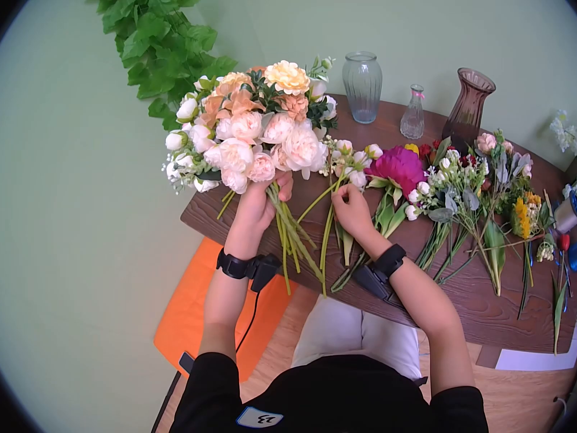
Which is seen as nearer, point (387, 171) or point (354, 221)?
point (354, 221)

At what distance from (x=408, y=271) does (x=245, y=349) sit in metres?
0.811

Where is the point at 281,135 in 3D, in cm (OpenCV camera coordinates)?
(-0.7, -7.6, 20.0)

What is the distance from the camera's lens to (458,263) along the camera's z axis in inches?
12.99

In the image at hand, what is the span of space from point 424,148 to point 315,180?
280mm

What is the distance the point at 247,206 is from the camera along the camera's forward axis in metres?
0.284

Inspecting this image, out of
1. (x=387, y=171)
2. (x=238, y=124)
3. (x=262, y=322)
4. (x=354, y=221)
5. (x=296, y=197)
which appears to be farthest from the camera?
(x=262, y=322)

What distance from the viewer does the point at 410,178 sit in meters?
0.373

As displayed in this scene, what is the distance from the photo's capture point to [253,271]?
33.9 cm

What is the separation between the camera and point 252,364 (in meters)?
0.944

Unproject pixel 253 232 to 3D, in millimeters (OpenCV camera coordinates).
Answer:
(-49, 23, 310)

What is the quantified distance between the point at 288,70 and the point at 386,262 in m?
0.294

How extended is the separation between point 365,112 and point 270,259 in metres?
0.455

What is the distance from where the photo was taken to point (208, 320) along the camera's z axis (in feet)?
1.099

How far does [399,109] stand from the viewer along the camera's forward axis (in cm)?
54.9

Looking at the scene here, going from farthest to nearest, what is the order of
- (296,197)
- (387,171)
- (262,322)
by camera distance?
(262,322), (296,197), (387,171)

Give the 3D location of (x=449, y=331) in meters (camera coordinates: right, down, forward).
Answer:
(0.230, 0.171, 0.227)

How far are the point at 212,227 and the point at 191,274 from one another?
1.431 feet

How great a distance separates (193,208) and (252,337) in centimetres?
63.2

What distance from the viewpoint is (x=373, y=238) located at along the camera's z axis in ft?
1.117

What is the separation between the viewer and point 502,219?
1.062ft

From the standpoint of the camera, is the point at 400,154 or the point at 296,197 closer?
the point at 400,154
